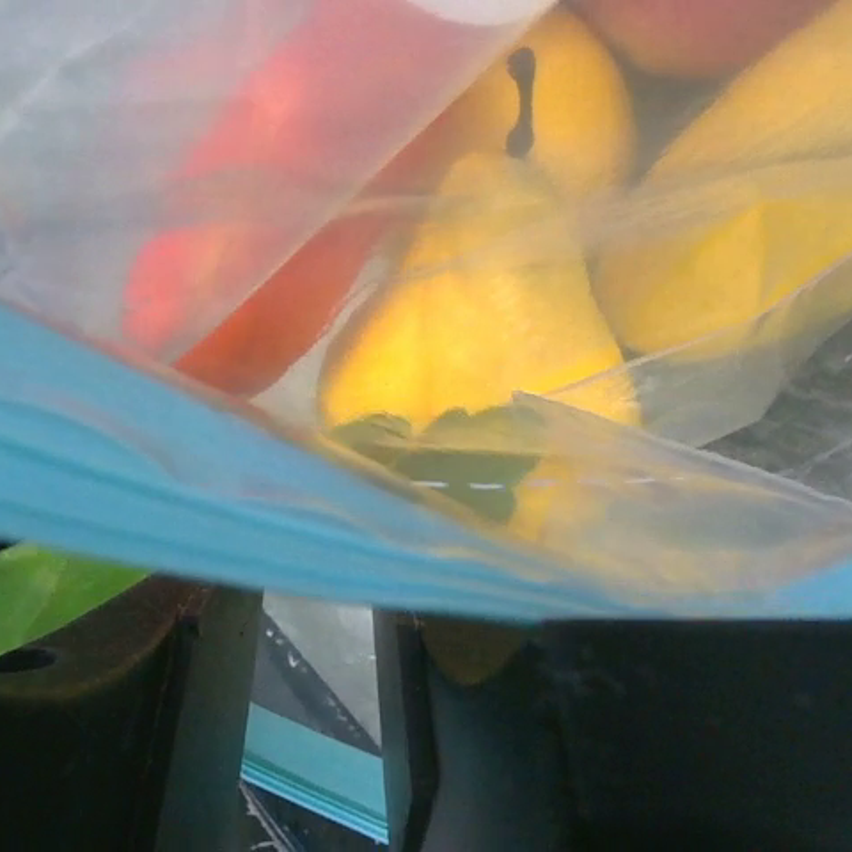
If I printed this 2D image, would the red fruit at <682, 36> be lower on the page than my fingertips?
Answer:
No.
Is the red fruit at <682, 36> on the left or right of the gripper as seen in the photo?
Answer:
Right.
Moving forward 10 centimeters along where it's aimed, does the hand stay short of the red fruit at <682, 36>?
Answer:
Yes.
